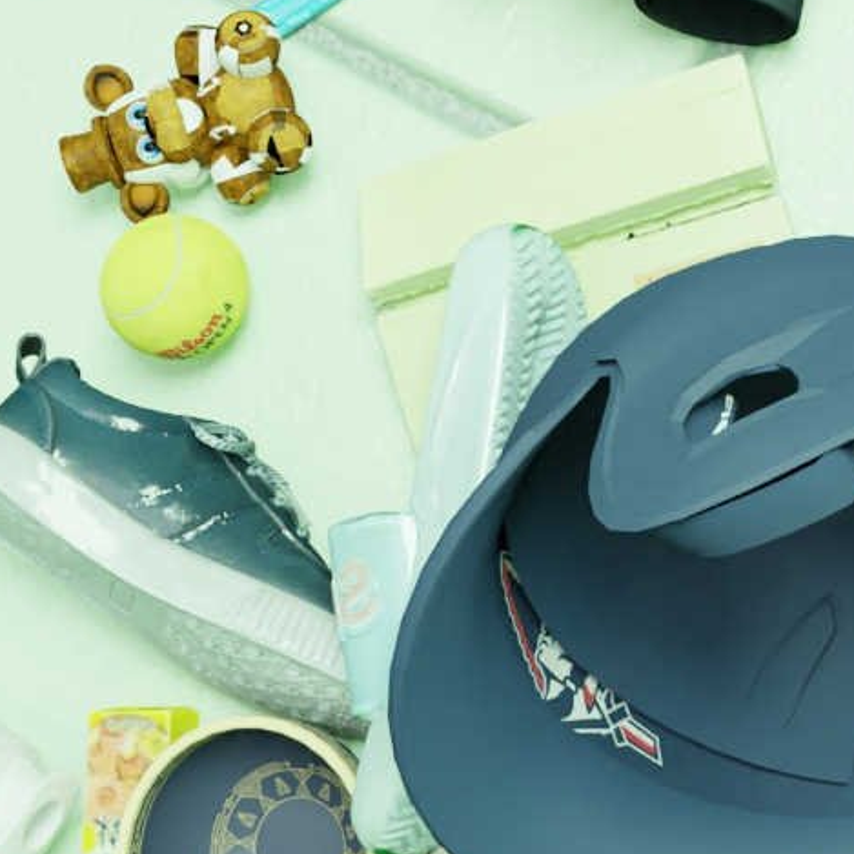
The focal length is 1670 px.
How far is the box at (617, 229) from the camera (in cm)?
71.5
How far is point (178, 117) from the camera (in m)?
0.732
